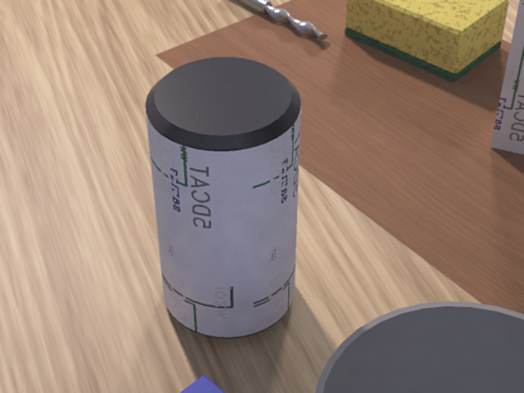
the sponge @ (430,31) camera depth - 614 mm
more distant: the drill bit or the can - the drill bit
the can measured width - 63 mm
